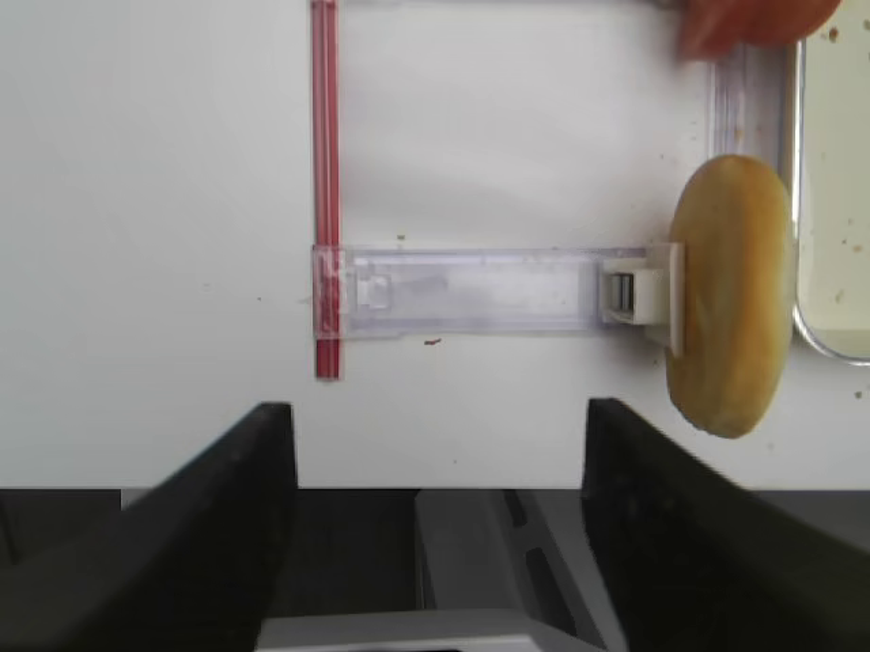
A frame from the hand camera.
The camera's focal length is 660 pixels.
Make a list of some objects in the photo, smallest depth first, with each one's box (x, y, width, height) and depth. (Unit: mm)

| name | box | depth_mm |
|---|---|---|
| brown bread roll | [667, 156, 128, 283] | 203 |
| red object | [678, 0, 79, 60] | 235 |
| red object | [311, 0, 30, 380] | 276 |
| clear plastic strip | [710, 45, 36, 110] | 279 |
| clear plastic strip | [313, 247, 331, 94] | 282 |

